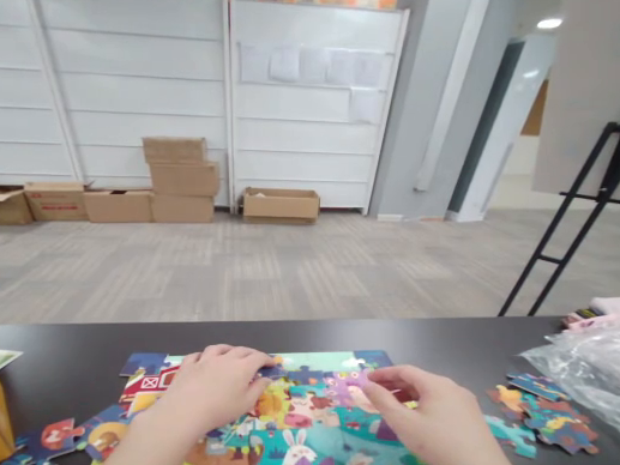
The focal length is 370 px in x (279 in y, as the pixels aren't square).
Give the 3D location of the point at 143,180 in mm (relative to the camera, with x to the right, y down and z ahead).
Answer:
(-1192, -476, 2725)

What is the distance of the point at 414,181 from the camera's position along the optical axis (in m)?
3.11

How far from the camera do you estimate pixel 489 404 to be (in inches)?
15.11

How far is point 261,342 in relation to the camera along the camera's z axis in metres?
1.52

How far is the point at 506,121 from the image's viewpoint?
3112mm

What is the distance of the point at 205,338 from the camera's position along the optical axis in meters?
1.43

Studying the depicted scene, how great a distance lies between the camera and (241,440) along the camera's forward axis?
297mm

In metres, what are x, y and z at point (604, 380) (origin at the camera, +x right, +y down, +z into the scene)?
(0.337, 0.224, 0.411)

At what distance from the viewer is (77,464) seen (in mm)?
256

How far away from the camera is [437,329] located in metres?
1.41

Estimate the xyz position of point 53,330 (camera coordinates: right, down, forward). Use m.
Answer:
(-1.027, 0.510, 1.353)

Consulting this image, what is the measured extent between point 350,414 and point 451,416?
135 millimetres

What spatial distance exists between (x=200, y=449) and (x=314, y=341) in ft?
4.25

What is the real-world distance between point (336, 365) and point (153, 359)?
0.731ft

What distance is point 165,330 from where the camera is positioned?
139.1 cm
